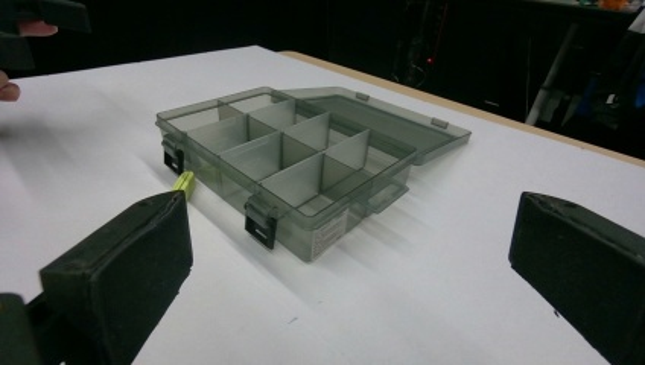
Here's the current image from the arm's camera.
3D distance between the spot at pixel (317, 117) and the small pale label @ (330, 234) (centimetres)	13.1
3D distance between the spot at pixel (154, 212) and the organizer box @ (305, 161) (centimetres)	17.1
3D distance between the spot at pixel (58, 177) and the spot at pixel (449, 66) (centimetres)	174.6
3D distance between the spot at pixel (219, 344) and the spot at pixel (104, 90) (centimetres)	41.7
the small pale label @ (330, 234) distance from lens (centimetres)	21.7
